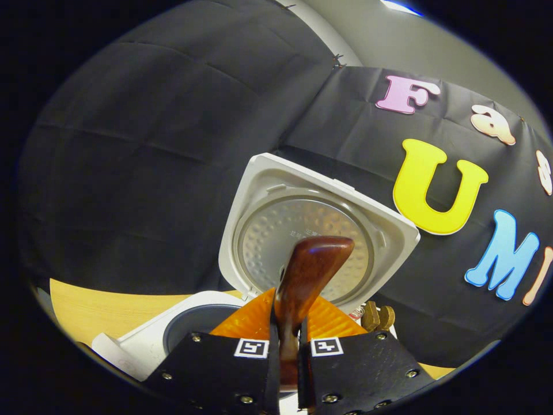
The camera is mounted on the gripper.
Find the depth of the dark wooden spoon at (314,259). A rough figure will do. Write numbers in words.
Seventy-four millimetres.
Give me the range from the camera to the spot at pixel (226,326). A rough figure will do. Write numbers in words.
Eighty millimetres.
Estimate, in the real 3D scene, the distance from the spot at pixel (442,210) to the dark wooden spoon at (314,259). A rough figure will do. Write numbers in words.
Five hundred seventy-nine millimetres.
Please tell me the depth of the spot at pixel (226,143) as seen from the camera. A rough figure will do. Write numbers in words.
Eight hundred two millimetres.
